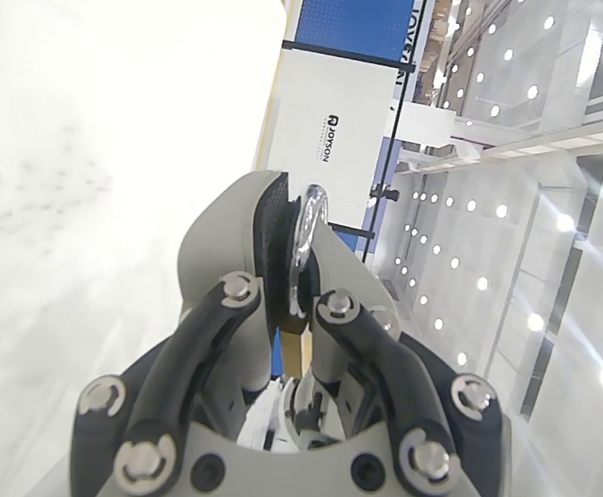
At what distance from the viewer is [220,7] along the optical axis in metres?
0.395

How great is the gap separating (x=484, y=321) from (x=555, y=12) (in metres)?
7.837

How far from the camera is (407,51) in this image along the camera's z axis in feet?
9.282

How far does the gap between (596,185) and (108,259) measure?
32.910ft

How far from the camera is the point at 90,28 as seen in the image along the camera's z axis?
228 mm

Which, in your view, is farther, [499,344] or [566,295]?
[499,344]

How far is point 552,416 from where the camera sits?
26.563 ft

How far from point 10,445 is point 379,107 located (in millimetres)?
3079

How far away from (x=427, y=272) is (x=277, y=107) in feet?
32.737

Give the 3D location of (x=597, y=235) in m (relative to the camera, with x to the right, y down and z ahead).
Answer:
(6.212, -0.245, 7.747)

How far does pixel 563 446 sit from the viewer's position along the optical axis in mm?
7708

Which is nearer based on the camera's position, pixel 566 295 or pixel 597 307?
pixel 597 307

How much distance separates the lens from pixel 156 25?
0.295m

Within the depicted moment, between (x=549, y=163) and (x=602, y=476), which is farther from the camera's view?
(x=549, y=163)

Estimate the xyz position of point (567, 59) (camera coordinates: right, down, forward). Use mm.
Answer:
(5999, -4221, 7928)

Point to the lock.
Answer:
(310, 213)

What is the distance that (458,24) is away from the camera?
10543 millimetres

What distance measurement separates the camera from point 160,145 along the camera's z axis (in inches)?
14.59
